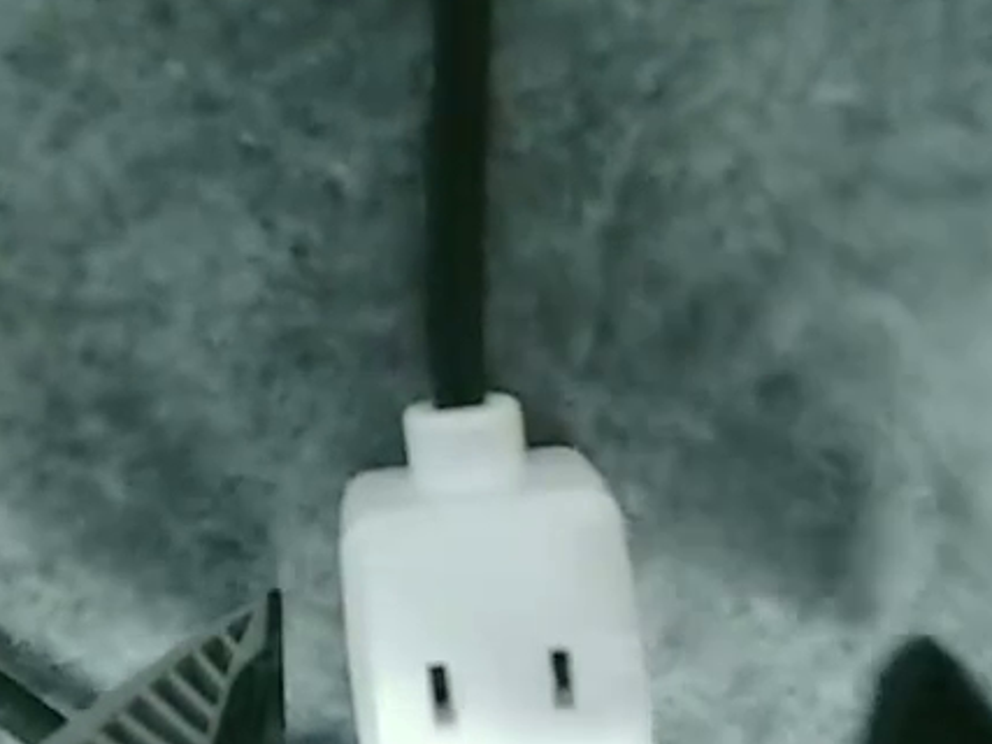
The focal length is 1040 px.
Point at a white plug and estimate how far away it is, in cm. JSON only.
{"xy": [493, 624], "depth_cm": 10.2}
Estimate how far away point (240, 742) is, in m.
0.104
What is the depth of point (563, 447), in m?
0.116
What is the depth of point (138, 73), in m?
0.100
